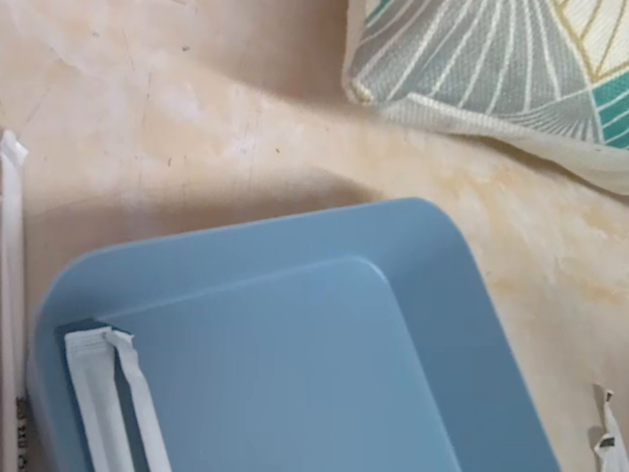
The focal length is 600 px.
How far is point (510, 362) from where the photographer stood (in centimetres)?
25.2

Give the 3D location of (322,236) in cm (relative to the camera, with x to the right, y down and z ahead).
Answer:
(0.1, 0.1, 23.3)

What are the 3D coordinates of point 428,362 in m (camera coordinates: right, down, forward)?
(0.048, 0.053, 0.272)

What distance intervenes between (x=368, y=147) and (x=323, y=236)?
9.3cm

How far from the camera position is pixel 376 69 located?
19.9 cm

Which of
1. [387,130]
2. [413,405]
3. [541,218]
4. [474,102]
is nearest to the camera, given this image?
[474,102]

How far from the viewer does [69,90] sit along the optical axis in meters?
0.22

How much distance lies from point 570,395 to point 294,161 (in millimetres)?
196

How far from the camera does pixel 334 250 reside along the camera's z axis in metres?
0.26

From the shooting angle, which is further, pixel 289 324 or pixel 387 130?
pixel 387 130

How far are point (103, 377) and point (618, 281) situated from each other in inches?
14.02

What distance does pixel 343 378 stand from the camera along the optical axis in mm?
245

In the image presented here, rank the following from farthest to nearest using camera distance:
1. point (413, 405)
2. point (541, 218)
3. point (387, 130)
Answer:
point (541, 218) > point (387, 130) > point (413, 405)

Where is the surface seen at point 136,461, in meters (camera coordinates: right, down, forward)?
(-0.057, 0.067, 0.179)

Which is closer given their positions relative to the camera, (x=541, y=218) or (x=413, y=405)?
(x=413, y=405)

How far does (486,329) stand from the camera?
25.7 cm

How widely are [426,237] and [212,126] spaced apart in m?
0.10

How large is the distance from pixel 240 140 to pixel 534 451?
16.8 cm

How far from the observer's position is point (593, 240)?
423 millimetres

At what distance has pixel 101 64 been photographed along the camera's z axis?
230 mm

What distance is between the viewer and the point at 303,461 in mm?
218

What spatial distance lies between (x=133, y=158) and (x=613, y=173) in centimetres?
23.5

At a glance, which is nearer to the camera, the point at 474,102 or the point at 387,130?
the point at 474,102
